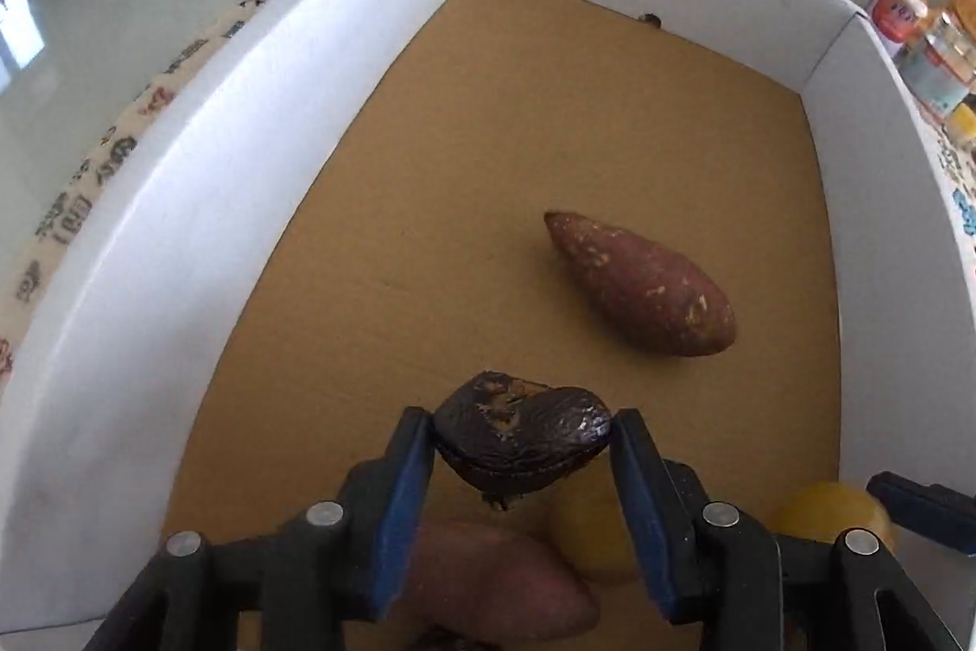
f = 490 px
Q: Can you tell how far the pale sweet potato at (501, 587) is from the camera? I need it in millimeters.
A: roughly 127 mm
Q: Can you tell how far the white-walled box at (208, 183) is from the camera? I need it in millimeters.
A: roughly 128 mm
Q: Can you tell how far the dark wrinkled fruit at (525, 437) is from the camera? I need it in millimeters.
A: roughly 97 mm
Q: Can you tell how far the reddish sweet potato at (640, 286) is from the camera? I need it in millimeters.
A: roughly 182 mm
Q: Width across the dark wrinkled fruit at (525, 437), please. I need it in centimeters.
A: roughly 3.2 cm
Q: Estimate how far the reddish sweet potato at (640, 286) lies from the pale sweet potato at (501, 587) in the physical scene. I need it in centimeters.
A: roughly 11.8 cm
